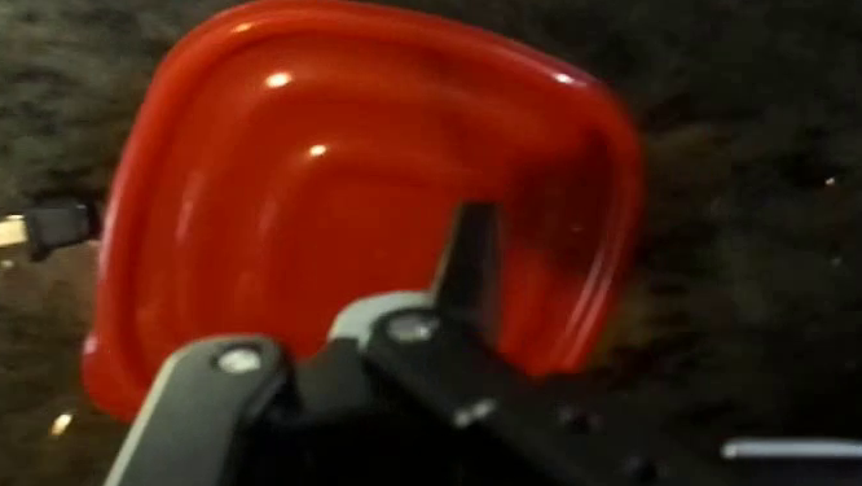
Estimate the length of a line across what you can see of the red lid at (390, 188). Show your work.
Physical span ≈ 18.1 cm
Edge pixels: (27, 227), (644, 161)
Apparent span = √((644 - 27)² + (227 - 161)²) = 621 px
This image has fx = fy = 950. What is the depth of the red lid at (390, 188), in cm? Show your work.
Depth = focal length · physical span / apparent span = 950 · 18.1 / 621 = 27.7 cm
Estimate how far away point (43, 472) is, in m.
0.331
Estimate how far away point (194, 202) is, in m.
0.278
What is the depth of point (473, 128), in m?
0.288
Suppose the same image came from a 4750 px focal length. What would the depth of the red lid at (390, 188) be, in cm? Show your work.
Depth = focal length · physical span / apparent span = 4750 · 18.1 / 621 = 138.4 cm
